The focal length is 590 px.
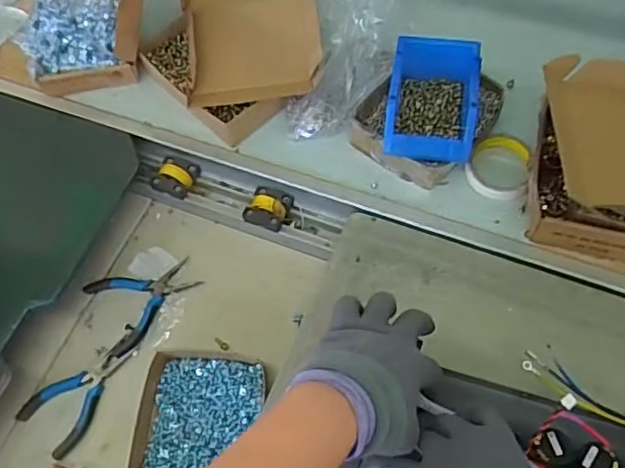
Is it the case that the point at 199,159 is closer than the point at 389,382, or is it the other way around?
the point at 389,382

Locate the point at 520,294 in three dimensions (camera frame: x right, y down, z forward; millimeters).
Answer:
(240, 70, 679)

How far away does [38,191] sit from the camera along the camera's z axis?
805 millimetres

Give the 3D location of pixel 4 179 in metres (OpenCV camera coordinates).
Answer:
(-0.427, -0.076, 0.816)

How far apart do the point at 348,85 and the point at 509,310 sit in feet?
1.206

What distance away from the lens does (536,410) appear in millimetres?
570

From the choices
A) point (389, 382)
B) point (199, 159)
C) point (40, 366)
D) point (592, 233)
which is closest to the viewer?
point (389, 382)

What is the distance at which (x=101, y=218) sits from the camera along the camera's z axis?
30.20 inches

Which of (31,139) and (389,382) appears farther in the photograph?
(31,139)

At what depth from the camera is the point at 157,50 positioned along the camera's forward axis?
2.847ft

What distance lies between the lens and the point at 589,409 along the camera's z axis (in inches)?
21.34

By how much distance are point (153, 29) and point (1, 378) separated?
517 millimetres

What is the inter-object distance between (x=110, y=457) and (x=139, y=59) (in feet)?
1.774

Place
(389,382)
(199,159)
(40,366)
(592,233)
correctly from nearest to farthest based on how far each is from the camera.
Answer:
1. (389,382)
2. (592,233)
3. (40,366)
4. (199,159)

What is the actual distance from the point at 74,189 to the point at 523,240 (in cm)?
58.9

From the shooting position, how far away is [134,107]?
0.858m

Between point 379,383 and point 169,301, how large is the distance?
46.1 cm

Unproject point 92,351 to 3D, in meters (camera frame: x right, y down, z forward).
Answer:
(-0.287, 0.153, 0.765)

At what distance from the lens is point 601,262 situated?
0.699 metres

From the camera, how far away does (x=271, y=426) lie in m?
0.351

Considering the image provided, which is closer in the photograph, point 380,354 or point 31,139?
point 380,354

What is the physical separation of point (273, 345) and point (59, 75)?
1.630 feet

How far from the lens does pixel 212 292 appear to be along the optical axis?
0.793m
